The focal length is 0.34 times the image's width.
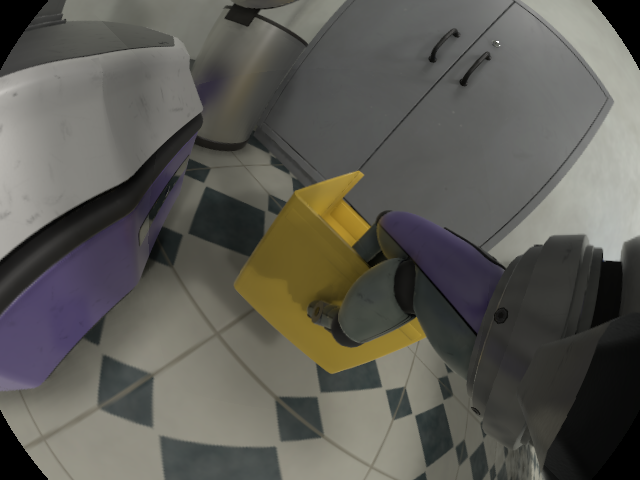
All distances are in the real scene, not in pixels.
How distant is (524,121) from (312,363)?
0.656 metres

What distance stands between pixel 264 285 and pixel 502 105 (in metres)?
0.586

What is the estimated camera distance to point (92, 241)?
0.081 metres

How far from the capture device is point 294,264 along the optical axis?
162 mm

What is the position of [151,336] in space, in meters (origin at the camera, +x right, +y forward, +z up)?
(-0.196, 0.183, -0.112)

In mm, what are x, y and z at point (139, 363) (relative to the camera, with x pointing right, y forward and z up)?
(-199, 154, -136)

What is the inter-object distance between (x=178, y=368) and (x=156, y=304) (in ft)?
0.275

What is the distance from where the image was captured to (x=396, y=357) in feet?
1.302

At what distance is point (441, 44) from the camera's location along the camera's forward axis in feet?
0.948

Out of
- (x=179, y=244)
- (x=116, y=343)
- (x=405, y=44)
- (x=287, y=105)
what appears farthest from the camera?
(x=287, y=105)

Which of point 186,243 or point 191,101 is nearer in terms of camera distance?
point 191,101

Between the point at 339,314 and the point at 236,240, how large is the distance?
0.299 meters

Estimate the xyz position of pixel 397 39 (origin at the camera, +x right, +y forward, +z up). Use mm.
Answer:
(194, 357, 502)

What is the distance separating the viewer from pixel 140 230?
0.136 metres

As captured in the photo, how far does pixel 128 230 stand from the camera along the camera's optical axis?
4.48 inches

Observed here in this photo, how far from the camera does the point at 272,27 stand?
0.944 ft

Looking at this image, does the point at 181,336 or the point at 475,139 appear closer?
the point at 181,336

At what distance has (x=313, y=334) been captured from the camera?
0.608ft

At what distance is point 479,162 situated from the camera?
379 mm

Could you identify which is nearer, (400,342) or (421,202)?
(400,342)

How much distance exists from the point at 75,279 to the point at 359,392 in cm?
38.7

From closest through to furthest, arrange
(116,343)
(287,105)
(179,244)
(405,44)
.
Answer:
(116,343) < (179,244) < (405,44) < (287,105)

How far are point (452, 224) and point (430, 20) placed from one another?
53.7cm
